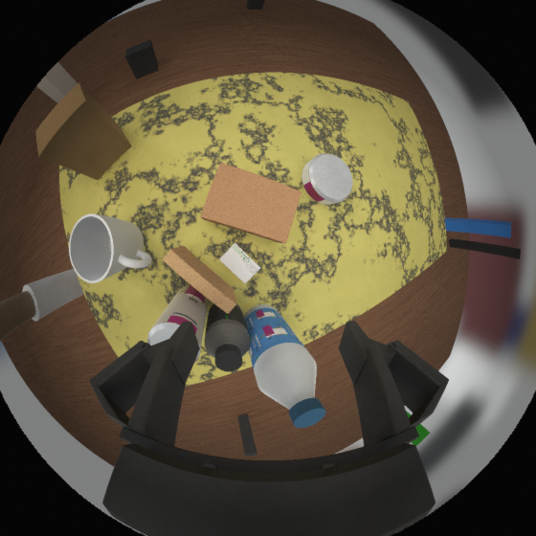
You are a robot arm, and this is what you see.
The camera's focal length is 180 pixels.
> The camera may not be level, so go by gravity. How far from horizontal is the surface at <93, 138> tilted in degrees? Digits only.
90
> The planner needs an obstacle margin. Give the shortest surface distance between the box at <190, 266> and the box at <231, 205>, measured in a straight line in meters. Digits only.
0.048
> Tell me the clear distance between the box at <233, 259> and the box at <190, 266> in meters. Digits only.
0.019
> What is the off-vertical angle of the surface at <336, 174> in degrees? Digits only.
90
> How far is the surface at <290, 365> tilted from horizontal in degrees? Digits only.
62
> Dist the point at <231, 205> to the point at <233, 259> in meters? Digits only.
0.080
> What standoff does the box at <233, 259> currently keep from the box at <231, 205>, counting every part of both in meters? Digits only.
0.019
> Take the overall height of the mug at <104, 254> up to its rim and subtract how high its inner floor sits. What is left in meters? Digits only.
0.091
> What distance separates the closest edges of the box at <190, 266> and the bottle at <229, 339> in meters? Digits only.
0.007
